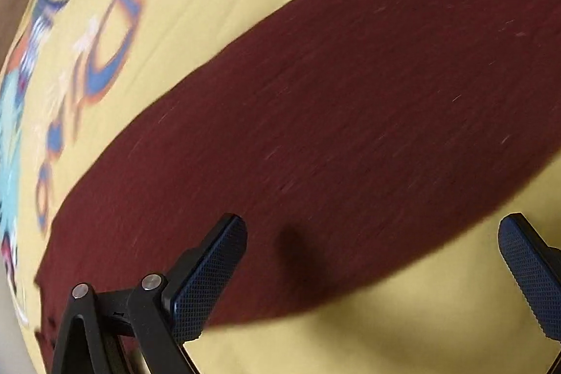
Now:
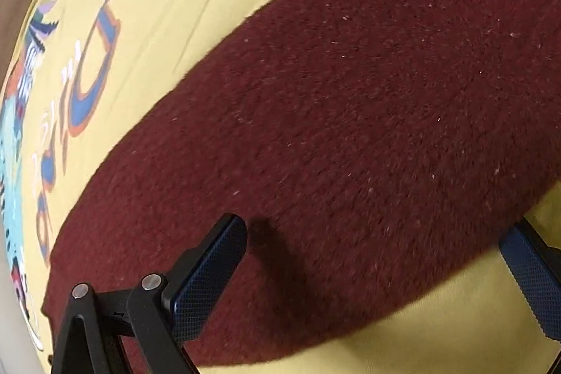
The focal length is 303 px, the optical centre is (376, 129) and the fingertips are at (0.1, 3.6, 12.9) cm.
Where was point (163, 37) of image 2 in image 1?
[193, 17]
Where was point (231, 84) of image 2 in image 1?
[268, 62]
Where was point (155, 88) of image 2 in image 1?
[184, 63]
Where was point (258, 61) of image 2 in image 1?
[293, 44]
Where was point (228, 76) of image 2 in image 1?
[262, 55]
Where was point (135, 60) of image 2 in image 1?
[162, 37]
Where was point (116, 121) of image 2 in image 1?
[139, 93]
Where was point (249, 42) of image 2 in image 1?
[285, 26]
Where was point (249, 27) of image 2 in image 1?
[286, 13]
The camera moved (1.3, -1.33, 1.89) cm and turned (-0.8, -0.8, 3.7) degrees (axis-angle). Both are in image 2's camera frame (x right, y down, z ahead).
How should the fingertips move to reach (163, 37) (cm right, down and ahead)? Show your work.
Same point in image 1: (193, 17)
Lens distortion: too large to triangulate
Estimated depth ≈ 18.3 cm
Right of the camera ≈ -16.4 cm
Down from the camera ≈ -7.1 cm
Offset = (right, down, depth) - fingertips = (-16.4, -7.1, 18.3) - (0.1, 3.6, 12.9) = (-16.5, -10.7, 5.4) cm
Between the fingers? no
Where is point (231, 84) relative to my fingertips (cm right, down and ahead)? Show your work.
Same point in image 1: (268, 62)
Lens distortion: too large to triangulate
Estimated depth ≈ 13.9 cm
Right of the camera ≈ -7.3 cm
Down from the camera ≈ -2.3 cm
Offset = (right, down, depth) - fingertips = (-7.3, -2.3, 13.9) - (0.1, 3.6, 12.9) = (-7.4, -5.9, 1.0) cm
Between the fingers? no
